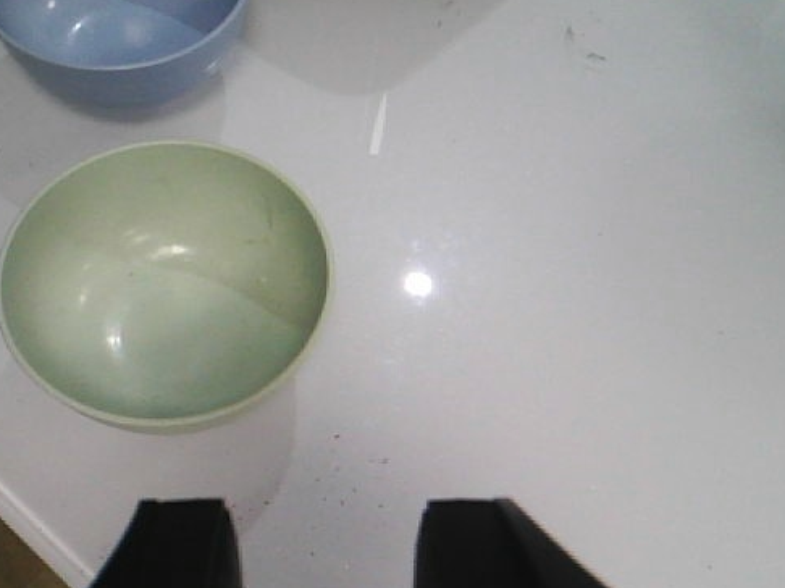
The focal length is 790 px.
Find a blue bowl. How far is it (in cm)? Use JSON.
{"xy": [112, 26], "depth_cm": 46.7}
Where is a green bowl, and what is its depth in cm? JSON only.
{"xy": [165, 283], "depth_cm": 37.1}
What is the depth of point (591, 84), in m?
0.463
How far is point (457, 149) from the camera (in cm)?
43.7
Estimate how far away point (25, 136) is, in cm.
42.7
